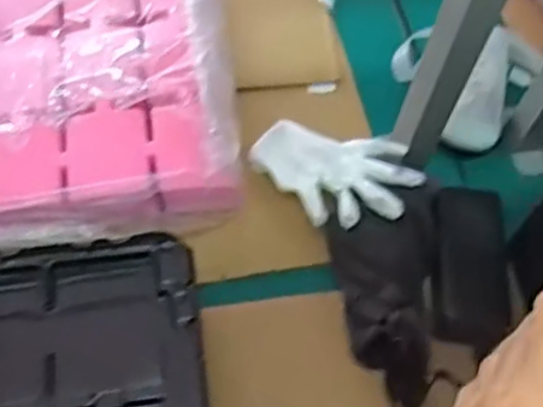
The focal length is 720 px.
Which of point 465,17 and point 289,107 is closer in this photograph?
point 465,17

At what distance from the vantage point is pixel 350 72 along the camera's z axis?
0.758 metres

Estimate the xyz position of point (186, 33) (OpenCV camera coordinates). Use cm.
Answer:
(-7.7, -15.3, 63.1)

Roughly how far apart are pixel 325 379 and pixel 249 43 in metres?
0.348

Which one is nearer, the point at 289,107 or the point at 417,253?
the point at 417,253

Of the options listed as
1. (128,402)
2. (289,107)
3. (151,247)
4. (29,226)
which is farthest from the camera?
(289,107)

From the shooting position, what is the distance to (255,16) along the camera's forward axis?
0.775 m

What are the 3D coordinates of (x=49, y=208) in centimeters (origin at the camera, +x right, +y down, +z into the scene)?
(-19.2, 0.5, 60.9)

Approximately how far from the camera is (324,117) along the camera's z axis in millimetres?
736

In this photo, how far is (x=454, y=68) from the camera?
55.9 cm

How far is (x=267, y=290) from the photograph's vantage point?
0.649 metres

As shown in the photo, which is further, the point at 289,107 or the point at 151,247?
the point at 289,107

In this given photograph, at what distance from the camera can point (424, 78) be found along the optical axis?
58.2cm

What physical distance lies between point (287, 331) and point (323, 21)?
0.344 m

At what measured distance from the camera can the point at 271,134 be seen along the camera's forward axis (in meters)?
0.701

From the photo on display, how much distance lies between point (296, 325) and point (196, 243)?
0.378 feet

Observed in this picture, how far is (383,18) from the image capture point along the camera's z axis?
80.3 centimetres

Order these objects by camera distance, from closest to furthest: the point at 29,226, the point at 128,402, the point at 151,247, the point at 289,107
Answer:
the point at 128,402
the point at 151,247
the point at 29,226
the point at 289,107

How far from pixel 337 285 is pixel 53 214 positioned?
0.258 meters

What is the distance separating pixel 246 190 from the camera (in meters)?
0.670

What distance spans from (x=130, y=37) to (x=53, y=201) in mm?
187

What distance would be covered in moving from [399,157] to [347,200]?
6.5cm

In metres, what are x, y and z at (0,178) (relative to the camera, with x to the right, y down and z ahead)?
(-0.238, -0.021, 0.612)
